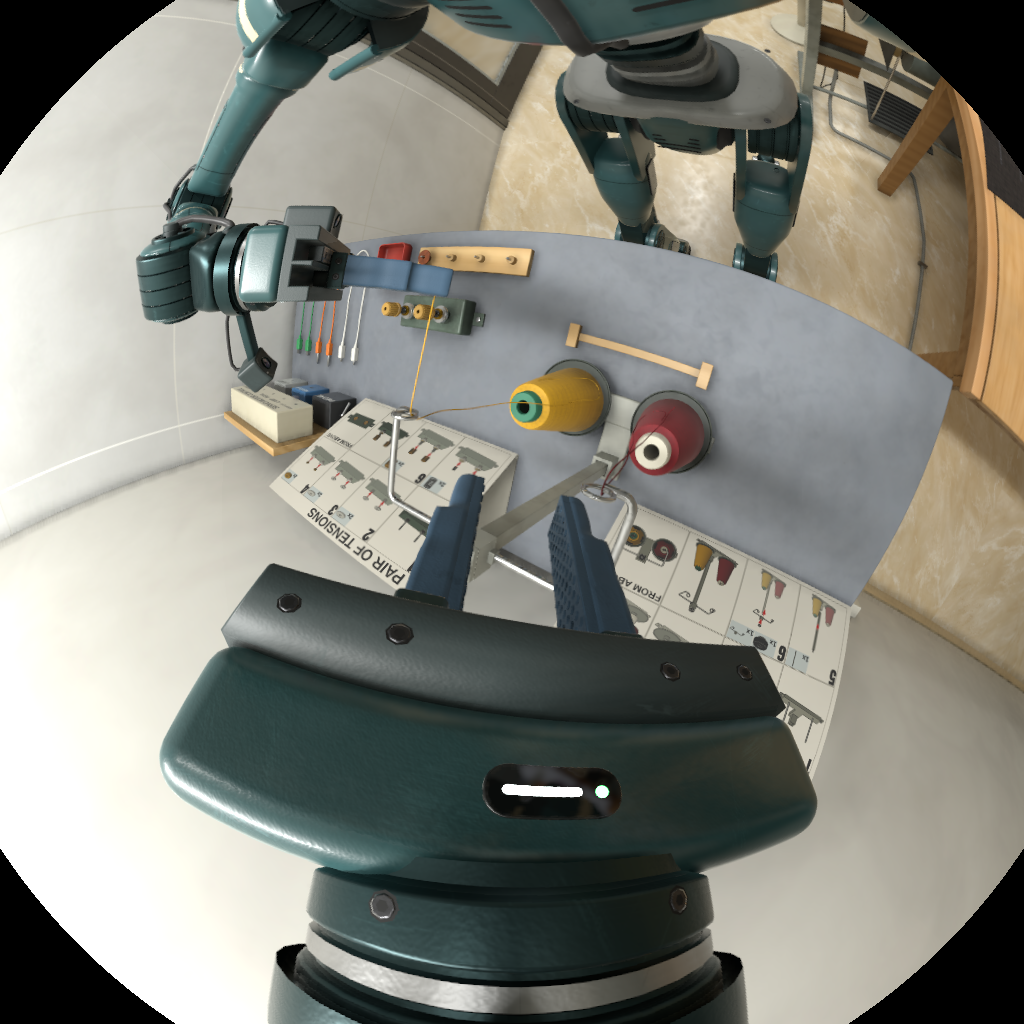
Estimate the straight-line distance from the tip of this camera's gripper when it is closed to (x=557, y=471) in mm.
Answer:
461

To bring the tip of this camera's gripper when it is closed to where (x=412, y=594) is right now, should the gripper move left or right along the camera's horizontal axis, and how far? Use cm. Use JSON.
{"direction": "left", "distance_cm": 2.4}

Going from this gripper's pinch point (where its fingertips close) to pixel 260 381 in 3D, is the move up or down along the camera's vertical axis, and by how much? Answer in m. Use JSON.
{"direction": "up", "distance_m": 0.099}

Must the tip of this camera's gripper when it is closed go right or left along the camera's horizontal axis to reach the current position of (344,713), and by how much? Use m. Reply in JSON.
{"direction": "left", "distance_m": 0.025}

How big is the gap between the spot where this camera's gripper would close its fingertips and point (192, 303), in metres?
0.274

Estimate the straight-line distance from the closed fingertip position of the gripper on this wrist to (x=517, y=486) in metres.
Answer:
0.503

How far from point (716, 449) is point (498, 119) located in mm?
1744

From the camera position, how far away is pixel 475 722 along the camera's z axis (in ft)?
0.152

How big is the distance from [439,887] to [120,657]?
2.066ft

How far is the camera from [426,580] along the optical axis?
0.286ft

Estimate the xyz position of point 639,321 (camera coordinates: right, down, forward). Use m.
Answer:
(0.180, -0.269, 0.453)

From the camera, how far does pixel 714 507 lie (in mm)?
484

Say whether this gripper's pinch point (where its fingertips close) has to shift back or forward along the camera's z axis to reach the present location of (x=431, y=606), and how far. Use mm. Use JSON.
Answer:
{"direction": "back", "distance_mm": 88}

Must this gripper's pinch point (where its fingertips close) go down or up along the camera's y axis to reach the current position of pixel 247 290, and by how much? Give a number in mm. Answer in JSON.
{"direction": "up", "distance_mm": 123}

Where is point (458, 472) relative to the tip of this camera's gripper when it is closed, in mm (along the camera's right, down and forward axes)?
(-92, -64, 460)

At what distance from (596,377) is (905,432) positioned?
0.470 m

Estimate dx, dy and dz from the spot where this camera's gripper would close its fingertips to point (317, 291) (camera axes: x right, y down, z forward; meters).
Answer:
(-0.121, -0.132, 0.022)

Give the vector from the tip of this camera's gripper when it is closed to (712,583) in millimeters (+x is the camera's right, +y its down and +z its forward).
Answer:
(274, 101, 299)

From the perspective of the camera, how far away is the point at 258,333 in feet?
2.618

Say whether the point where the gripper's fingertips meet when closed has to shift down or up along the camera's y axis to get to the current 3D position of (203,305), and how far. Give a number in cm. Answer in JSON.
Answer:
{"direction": "up", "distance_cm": 14.0}
